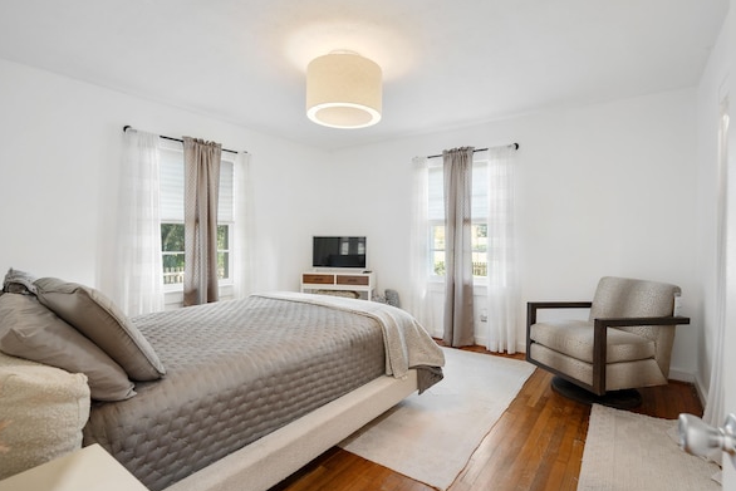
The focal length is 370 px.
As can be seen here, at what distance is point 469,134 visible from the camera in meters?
4.28

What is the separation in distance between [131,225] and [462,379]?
130 inches

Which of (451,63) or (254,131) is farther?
(254,131)

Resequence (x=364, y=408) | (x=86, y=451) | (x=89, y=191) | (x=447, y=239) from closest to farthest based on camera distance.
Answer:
(x=86, y=451) → (x=364, y=408) → (x=89, y=191) → (x=447, y=239)

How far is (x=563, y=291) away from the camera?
3.73 m

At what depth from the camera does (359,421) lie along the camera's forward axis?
83.7 inches

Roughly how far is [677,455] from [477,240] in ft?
8.60

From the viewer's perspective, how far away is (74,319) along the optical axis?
141 centimetres

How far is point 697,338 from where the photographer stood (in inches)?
120

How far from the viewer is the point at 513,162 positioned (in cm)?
393

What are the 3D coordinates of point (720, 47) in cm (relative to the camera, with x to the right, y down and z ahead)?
(230, -129, 231)

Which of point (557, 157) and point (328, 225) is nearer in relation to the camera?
point (557, 157)

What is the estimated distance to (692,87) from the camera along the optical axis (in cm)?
306

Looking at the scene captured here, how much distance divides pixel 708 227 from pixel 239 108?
4207mm

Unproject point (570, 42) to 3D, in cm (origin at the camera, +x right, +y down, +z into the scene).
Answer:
(136, -137, 242)

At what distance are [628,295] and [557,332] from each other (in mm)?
745

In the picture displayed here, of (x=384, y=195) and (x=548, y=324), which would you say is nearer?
(x=548, y=324)

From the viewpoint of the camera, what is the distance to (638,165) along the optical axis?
333 centimetres

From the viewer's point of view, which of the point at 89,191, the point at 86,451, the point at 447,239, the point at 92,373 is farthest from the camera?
the point at 447,239

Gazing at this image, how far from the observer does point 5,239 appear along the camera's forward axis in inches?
111

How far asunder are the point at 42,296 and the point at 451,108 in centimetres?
347

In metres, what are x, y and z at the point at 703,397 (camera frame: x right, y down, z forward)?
(2.53, 1.14, 2.69)

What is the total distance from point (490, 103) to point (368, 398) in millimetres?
2936
